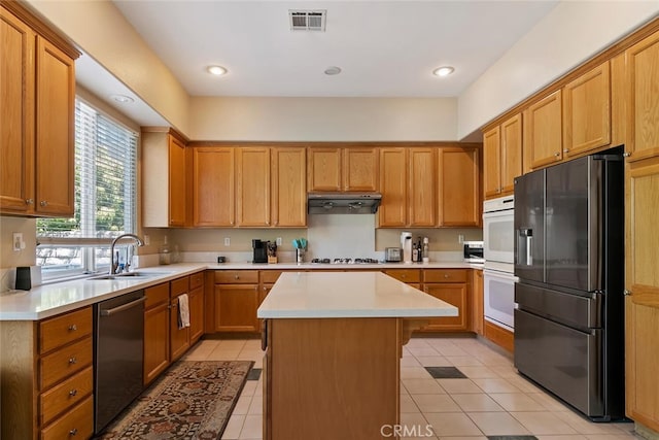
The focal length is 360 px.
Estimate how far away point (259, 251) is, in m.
4.461
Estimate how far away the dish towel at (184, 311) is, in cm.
325.6
